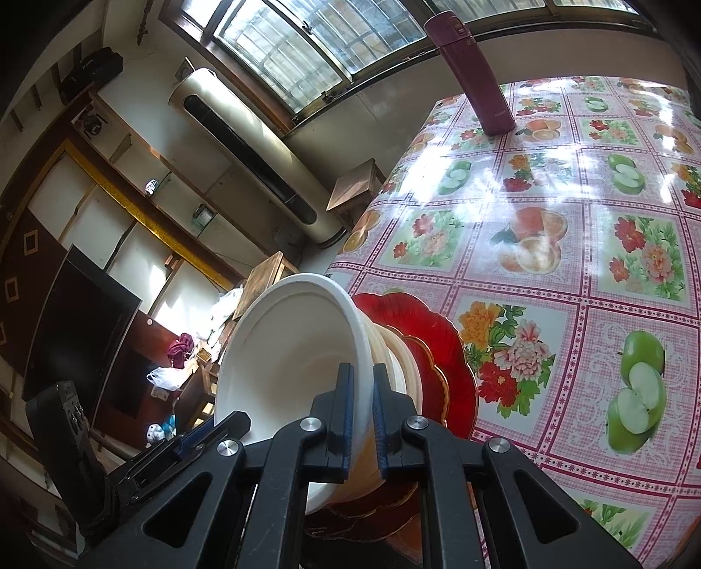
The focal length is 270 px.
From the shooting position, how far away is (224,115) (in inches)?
50.14

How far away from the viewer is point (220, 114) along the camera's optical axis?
1.256m

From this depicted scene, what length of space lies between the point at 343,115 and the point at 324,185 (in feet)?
2.426

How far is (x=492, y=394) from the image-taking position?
0.560 feet

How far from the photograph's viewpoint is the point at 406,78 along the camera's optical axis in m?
1.010

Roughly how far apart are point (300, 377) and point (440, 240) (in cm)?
21.1

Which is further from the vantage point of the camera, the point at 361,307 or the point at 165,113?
the point at 165,113

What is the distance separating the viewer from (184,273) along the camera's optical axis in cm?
165.2

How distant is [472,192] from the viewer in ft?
0.991

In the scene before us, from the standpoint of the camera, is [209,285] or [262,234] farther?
[262,234]

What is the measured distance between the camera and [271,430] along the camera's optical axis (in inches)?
7.01

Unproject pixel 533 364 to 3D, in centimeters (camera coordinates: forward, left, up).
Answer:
(16.2, -12.7, -4.6)

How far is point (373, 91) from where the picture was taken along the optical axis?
1.163 metres

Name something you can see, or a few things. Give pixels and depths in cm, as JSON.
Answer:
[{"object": "red plates", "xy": [438, 346], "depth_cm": 17.9}, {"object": "bench", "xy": [352, 187], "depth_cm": 129.5}]

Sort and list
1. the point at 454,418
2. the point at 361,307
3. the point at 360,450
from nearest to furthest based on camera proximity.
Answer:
the point at 360,450
the point at 454,418
the point at 361,307

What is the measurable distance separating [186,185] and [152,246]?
0.493m

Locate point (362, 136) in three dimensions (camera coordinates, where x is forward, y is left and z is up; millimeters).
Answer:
(1499, -30, 1055)

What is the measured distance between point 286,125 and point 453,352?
2093 millimetres
